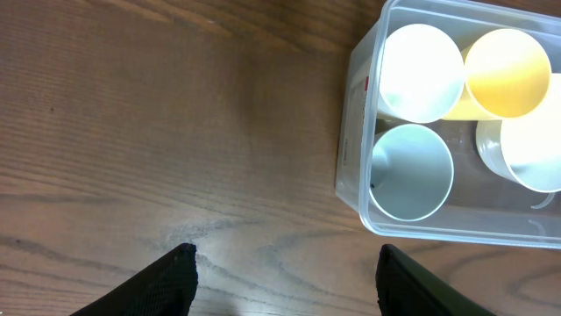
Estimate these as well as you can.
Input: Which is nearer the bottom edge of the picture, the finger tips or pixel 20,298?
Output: Pixel 20,298.
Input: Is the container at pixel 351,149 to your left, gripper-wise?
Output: No.
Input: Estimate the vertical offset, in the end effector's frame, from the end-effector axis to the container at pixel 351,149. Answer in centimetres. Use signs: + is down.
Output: 3.1
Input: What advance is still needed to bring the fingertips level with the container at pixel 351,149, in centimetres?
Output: 15.8
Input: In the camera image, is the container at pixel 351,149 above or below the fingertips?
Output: Above.
